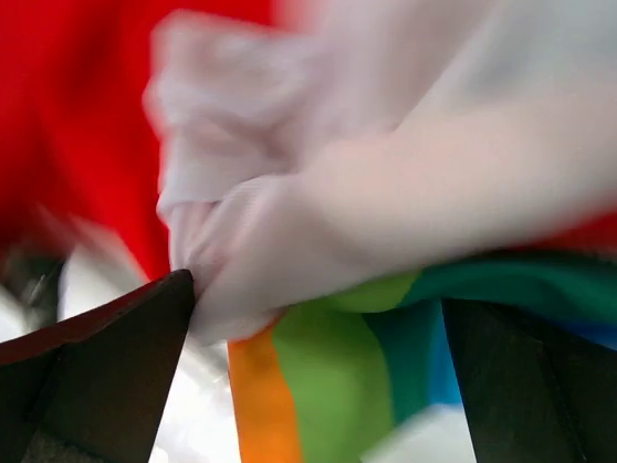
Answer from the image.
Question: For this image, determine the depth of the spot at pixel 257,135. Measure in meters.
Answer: Close to 0.162 meters.

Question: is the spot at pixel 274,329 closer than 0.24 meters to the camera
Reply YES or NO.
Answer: YES

